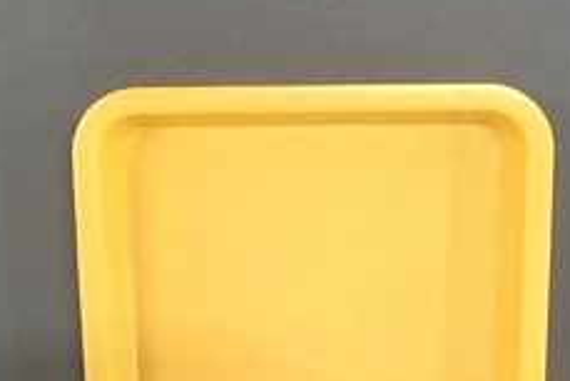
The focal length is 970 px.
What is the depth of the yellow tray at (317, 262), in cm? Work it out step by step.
Real span ≈ 26.0 cm
Edges: (85, 362), (543, 362)
Span in pixels = 543 - 85 = 458 px
Distance = focal length × real span / span in pixels = 970 × 26.0 / 458 = 55.1 cm
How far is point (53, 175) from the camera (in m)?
0.561
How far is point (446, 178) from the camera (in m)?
0.551
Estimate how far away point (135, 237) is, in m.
0.563
